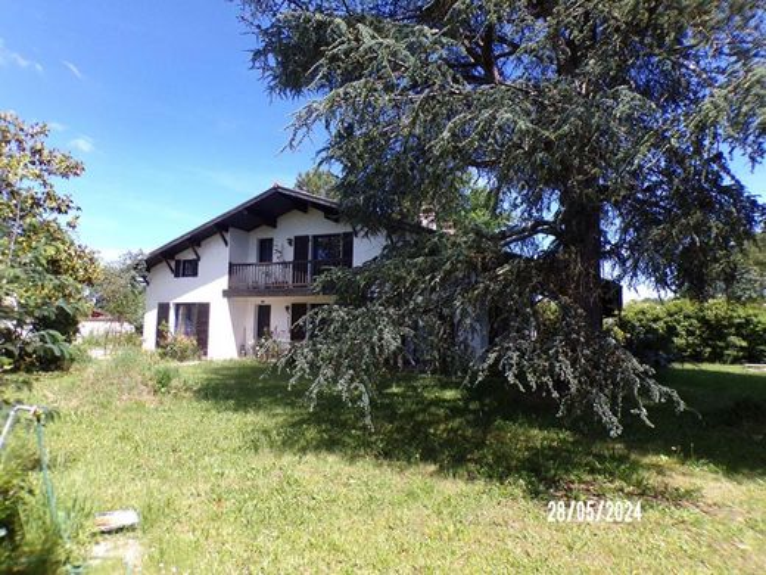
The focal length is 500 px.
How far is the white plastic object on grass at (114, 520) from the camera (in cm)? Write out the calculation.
Endpoints: (93, 525), (139, 518)
Physical size ≈ 40.4 cm
Size in pixels = sqrt((139 - 93)^2 + (525 - 518)^2) = 47 px
Depth = focal length * physical size / size in pixels = 500 * 40.4 / 47 = 429.8 cm
